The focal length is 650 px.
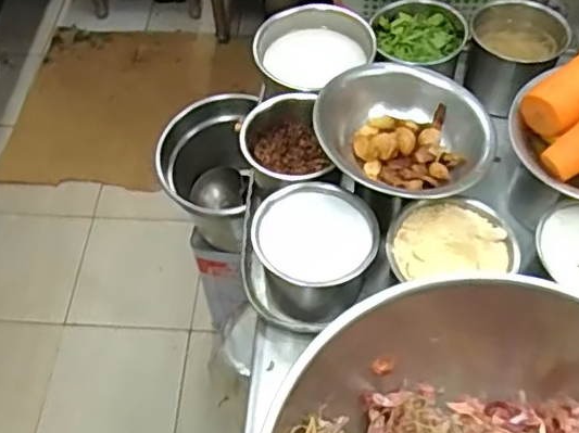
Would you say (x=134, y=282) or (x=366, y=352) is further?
(x=134, y=282)

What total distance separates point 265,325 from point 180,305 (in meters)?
1.025

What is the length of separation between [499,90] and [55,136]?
59.29 inches

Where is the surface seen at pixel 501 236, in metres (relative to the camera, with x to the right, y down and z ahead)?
(0.171, 0.016, 0.523)

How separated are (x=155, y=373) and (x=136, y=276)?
0.261 metres

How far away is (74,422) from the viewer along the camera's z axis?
142.6 centimetres

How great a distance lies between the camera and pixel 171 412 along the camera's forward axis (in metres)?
1.421

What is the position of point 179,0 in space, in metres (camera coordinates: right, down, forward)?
(-0.383, -0.755, 2.262)

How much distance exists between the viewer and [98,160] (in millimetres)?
1878

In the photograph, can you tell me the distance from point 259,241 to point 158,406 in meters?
1.021

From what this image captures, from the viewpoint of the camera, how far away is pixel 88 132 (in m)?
1.904

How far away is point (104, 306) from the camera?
158.6 centimetres

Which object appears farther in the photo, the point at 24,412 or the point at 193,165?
the point at 24,412

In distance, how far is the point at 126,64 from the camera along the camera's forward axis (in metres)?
2.001

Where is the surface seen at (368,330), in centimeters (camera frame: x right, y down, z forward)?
(5.8, 8.3, 47.2)

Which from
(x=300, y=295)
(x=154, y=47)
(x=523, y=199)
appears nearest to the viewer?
(x=300, y=295)

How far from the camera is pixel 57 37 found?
211.3cm

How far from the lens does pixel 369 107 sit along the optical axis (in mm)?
553

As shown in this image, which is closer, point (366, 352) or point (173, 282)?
point (366, 352)

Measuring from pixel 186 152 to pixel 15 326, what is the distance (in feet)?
2.308

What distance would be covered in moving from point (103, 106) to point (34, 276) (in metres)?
0.567

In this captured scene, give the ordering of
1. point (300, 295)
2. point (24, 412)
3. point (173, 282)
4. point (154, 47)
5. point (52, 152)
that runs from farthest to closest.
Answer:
point (154, 47), point (52, 152), point (173, 282), point (24, 412), point (300, 295)

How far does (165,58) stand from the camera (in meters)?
2.059
